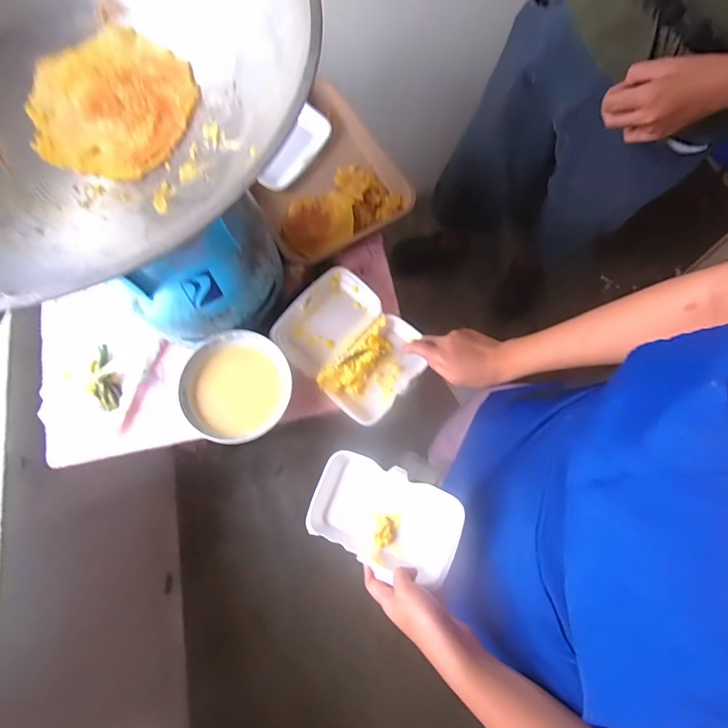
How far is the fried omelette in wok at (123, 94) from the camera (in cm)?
42.1
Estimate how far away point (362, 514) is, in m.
0.482
